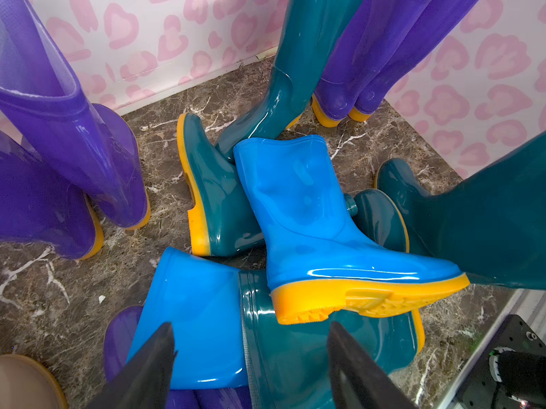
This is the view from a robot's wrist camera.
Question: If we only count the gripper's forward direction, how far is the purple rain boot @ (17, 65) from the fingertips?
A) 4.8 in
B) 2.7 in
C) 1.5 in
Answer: A

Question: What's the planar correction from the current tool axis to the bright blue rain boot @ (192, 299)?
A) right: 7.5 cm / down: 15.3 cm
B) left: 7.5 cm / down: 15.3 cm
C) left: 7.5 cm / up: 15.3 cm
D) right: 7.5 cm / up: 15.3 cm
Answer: B

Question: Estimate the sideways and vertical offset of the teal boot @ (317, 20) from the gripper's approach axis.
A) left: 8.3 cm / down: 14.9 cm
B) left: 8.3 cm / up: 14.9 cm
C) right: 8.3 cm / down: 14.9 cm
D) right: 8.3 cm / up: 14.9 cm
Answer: D

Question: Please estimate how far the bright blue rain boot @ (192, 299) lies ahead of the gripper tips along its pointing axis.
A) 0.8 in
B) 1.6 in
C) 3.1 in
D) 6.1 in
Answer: D

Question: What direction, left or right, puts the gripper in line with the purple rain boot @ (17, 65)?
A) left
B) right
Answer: A

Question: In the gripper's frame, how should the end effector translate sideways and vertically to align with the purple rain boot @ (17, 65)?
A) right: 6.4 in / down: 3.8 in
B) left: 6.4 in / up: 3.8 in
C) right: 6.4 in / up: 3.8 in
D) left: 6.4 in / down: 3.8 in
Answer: B

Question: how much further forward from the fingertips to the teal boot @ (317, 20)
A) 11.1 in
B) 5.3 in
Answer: A

